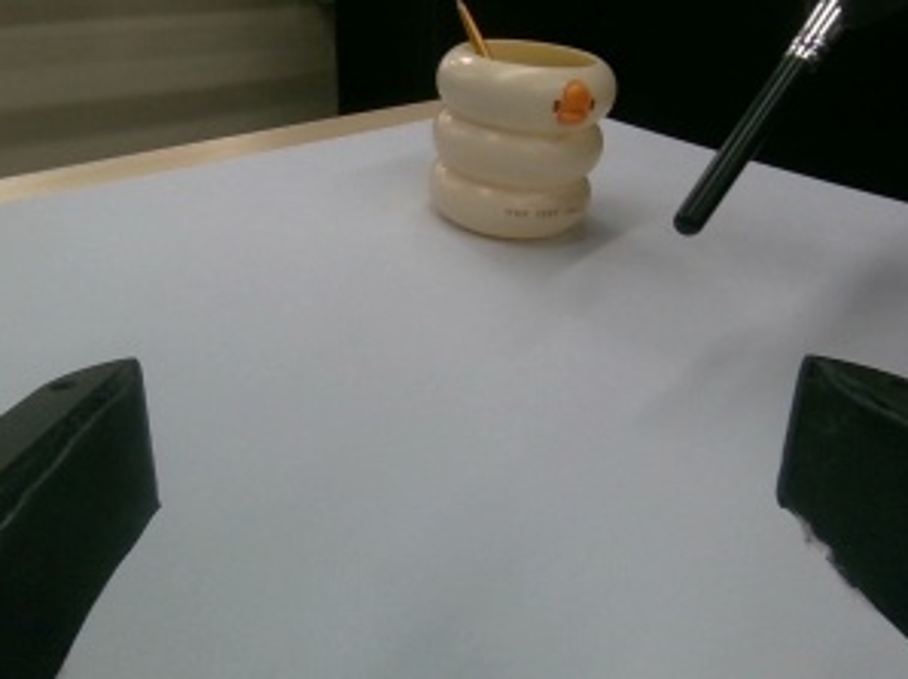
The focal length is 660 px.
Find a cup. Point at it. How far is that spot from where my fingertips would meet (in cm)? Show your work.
Where the fingertips would meet: at (459, 377), depth ≈ 11.2 cm
Cup: at (525, 98), depth ≈ 34.3 cm
Ahead = object depth − fingertip depth = 34.3 − 11.2 = 23.1 cm
Right of the fingertips ≈ 5.7 cm
Down from the fingertips ≈ -13.2 cm
Distance = √(ahead² + right² + down²) = √(23.1² + 5.7² + (-13.2)²) = 27.2 cm
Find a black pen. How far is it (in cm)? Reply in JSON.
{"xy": [818, 31], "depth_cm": 23.4}
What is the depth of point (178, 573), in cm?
19.0
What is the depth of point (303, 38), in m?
1.740
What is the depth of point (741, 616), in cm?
19.1
